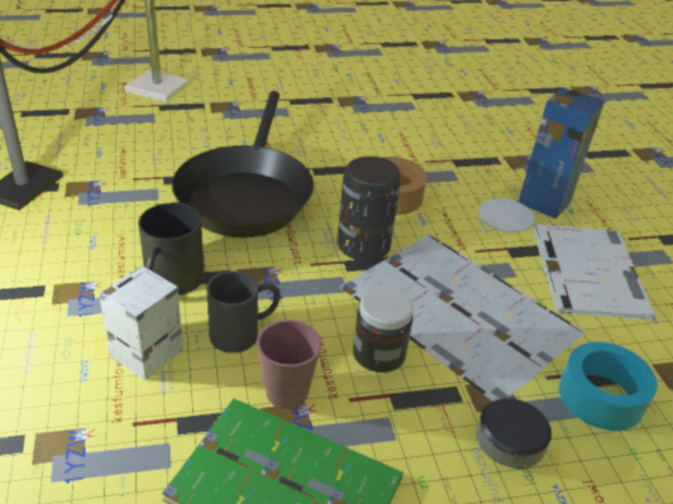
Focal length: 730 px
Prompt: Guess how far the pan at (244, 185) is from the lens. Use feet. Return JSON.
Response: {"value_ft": 4.3}

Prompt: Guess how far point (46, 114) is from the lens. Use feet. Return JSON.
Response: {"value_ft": 4.8}

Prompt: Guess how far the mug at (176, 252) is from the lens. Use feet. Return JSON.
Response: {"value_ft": 3.3}

